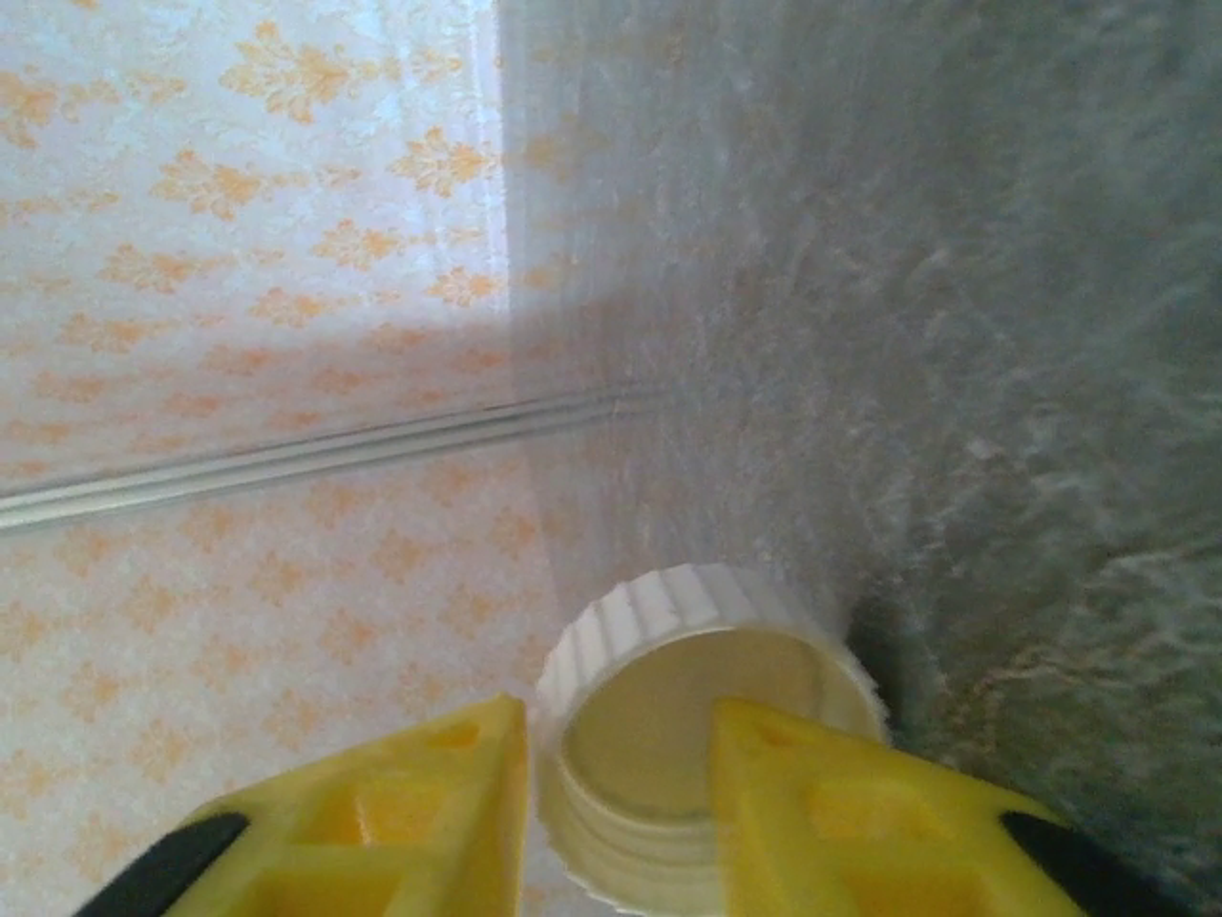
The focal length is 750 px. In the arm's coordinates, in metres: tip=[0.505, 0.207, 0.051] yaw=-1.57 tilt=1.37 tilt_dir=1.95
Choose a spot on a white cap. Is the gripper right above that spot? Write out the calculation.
White cap: pixel (707, 619)
Where the gripper would land: (621, 733)
Gap right in the picture ≈ -0.004 m
Gap up in the picture ≈ 0.018 m
Picture right, in the arm's axes = (cos(yaw), sin(yaw)) = (cos(-1.57), sin(-1.57)) = (0.001, -1.000)
Picture up, in the arm's axes = (-sin(yaw), cos(yaw)) = (1.000, 0.001)
Move = gap right × picture right + gap up × picture up = -0.004 × (0.001, -1.000) + 0.018 × (1.000, 0.001) = (0.018, 0.004) m
Target = tip + move = (0.505, 0.207) + (0.018, 0.004) = (0.523, 0.211) m
Distance to move = √(0.018² + 0.004²) = 0.018 m
Lined up (within 0.02 m)? 0.018 < 0.02, so yes
